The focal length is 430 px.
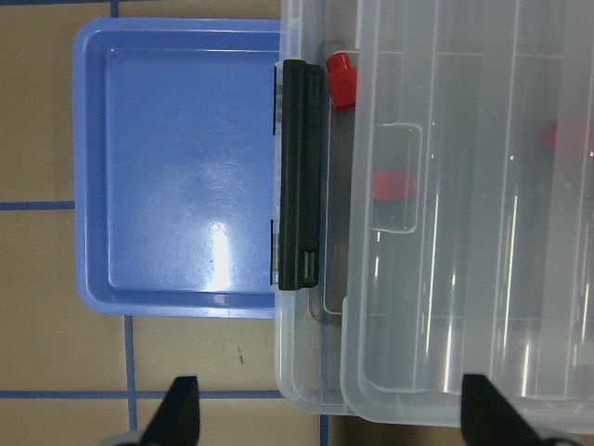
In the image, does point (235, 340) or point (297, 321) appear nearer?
point (297, 321)

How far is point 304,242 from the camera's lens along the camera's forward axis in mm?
340

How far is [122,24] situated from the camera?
474 millimetres

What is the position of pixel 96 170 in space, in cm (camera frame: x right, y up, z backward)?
(-23.6, 6.0, -49.4)

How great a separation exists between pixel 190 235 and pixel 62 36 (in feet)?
0.90

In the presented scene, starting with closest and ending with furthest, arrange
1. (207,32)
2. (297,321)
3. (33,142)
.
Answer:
(297,321), (207,32), (33,142)

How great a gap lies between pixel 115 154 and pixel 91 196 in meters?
0.06

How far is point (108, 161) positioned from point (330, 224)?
0.894ft

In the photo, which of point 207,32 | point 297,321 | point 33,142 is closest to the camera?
point 297,321

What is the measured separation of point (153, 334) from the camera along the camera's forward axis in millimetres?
522

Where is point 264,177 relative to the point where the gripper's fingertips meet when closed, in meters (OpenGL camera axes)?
(-0.055, 0.112, -0.344)

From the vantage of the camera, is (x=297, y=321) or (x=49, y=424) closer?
(x=297, y=321)

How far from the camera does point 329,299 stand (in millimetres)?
509

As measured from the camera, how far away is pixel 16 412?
0.53 meters

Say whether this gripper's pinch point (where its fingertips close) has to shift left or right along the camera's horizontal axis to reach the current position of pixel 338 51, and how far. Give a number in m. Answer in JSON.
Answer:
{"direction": "right", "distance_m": 0.031}

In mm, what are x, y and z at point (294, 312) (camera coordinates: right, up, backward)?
(-5, -72, -344)

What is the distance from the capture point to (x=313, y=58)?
346 millimetres

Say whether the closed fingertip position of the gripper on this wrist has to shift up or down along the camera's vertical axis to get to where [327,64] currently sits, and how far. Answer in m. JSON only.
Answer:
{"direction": "up", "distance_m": 0.231}

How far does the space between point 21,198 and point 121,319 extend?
0.19 metres

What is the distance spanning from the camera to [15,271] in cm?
52.1

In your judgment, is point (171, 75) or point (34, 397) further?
point (34, 397)

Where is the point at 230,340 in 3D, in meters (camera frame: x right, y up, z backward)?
(-0.085, -0.143, -0.521)

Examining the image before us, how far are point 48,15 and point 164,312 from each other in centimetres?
37.1

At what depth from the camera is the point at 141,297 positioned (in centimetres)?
50.5

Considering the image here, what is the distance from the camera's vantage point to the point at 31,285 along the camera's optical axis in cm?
52.2

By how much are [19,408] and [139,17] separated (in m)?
0.50

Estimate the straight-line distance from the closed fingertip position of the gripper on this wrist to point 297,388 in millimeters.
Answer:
198
